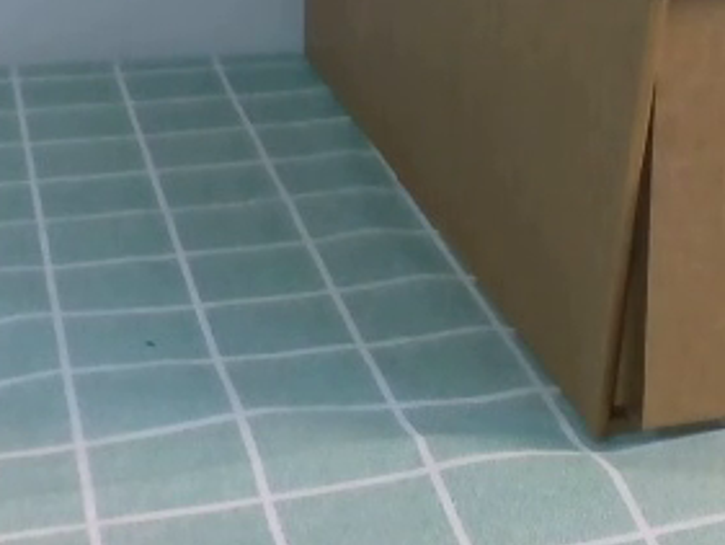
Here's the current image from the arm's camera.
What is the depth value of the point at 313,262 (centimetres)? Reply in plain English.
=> From where the picture was taken, the point at 313,262 is about 53.1 cm away.
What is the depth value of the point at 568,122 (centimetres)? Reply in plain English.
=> From where the picture was taken, the point at 568,122 is about 43.7 cm away.
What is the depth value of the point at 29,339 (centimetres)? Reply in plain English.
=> From where the picture was taken, the point at 29,339 is about 48.2 cm away.
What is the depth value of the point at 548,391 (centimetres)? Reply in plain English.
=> From where the picture was taken, the point at 548,391 is about 46.1 cm away.
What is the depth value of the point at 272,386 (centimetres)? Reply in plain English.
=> From where the picture was taken, the point at 272,386 is about 46.2 cm away.
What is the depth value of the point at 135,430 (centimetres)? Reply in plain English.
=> From where the picture was taken, the point at 135,430 is about 44.0 cm away.
